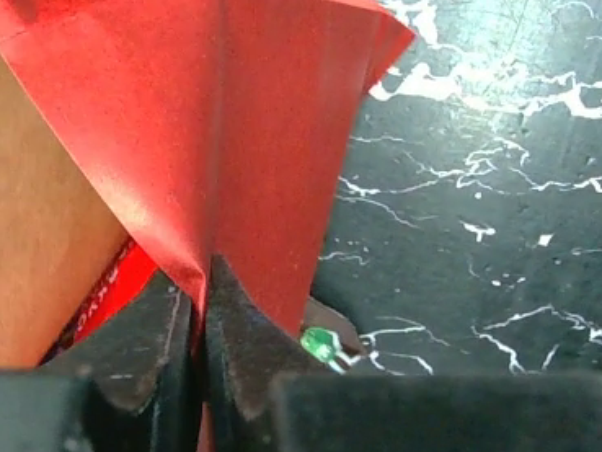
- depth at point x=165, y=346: 8.7 cm
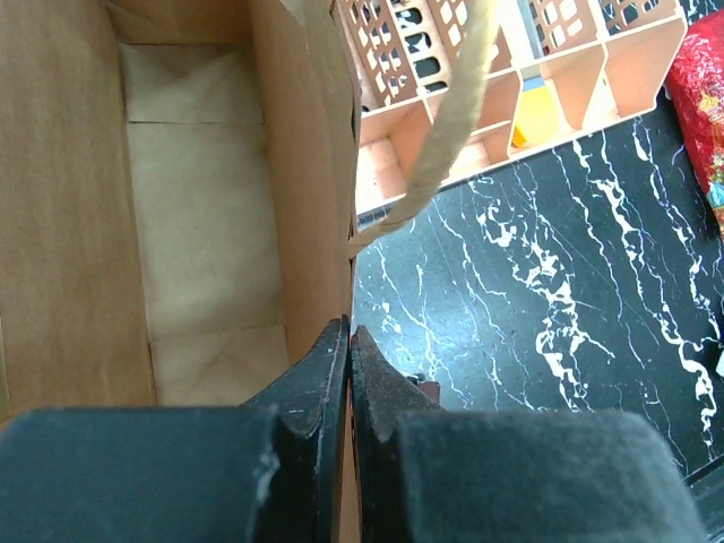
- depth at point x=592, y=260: 44.4 cm
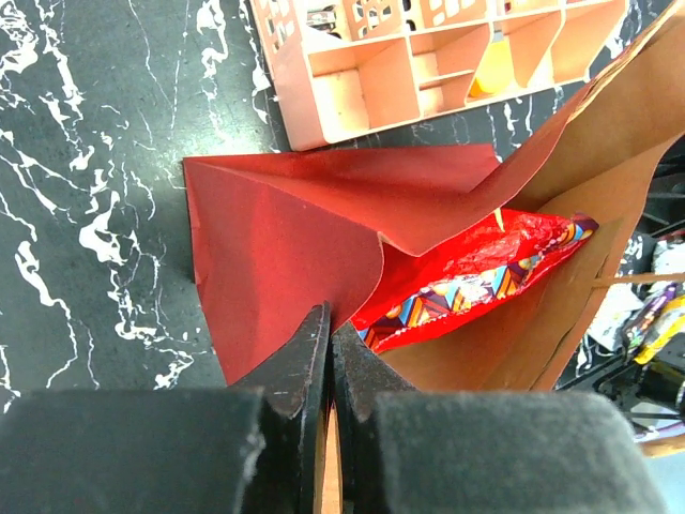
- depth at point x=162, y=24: 32.6 cm
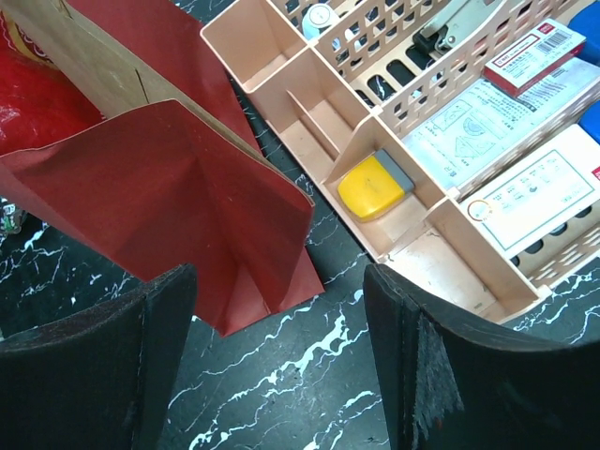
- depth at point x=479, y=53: 29.9 cm
